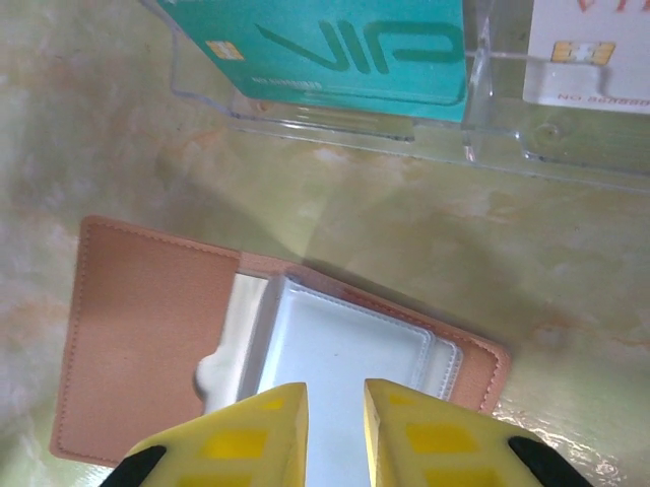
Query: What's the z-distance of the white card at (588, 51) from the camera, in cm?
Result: about 8.4 cm
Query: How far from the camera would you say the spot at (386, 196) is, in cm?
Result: about 13.6 cm
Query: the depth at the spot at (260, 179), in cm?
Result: about 15.8 cm
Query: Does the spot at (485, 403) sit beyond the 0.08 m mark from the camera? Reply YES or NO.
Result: YES
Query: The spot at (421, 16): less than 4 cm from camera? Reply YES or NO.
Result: NO
